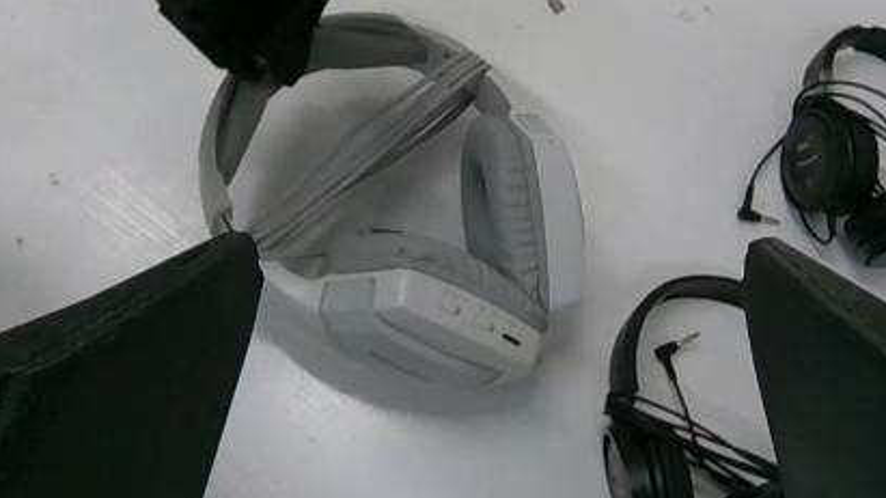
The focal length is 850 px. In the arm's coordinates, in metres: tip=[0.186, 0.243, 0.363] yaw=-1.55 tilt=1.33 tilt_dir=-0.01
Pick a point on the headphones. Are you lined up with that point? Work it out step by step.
Headphones: pixel (427, 309)
Going straight down, the gripper lands at: (458, 463)
Offset right in the picture ≈ -0.018 m
Offset up in the picture ≈ 0.053 m
Picture right, in the arm's axes = (cos(yaw), sin(yaw)) = (cos(-1.55), sin(-1.55)) = (0.021, -1.000)
Picture up, in the arm's axes = (-sin(yaw), cos(yaw)) = (1.000, 0.021)
Move = offset right * picture right + offset up * picture up = -0.018 * (0.021, -1.000) + 0.053 * (1.000, 0.021) = (0.053, 0.019) m
Goal = tip + move = (0.186, 0.243) + (0.053, 0.019) = (0.239, 0.262) m
Length of the move = sqrt(0.053^2 + 0.019^2) = 0.056 m
Lined up (within 0.02 m)? 0.056 >= 0.02, so no
